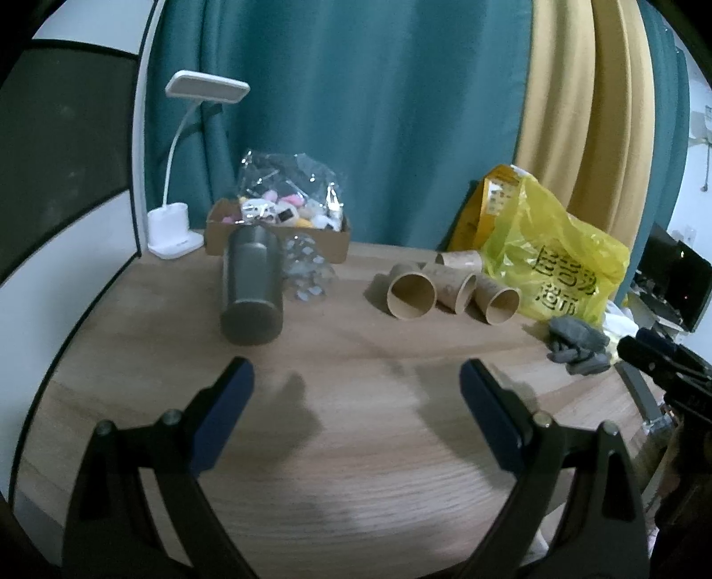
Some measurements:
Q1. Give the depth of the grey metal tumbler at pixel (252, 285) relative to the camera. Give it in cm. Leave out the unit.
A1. 27.3

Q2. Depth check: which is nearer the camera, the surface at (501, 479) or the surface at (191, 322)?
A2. surface at (501, 479)

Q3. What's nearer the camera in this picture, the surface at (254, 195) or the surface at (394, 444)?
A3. surface at (394, 444)

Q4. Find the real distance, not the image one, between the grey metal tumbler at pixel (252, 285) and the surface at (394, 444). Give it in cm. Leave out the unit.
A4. 21.1

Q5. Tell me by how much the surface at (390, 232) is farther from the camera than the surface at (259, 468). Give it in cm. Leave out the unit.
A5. 45.3

